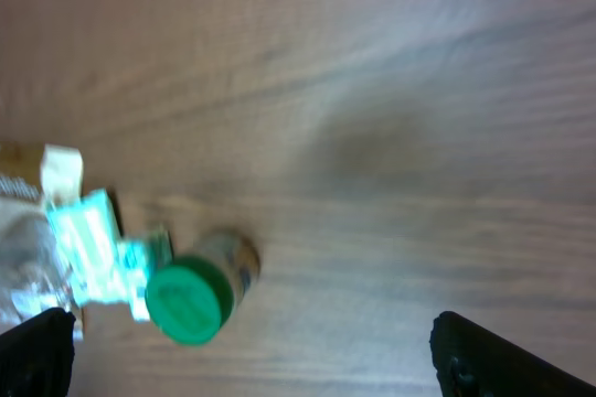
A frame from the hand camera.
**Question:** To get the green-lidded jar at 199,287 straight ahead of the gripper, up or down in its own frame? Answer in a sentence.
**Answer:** Shift down.

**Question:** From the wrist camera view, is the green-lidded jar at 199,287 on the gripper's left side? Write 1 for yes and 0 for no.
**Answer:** 1

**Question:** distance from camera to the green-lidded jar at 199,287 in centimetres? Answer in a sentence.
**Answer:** I'd estimate 26.0 cm.

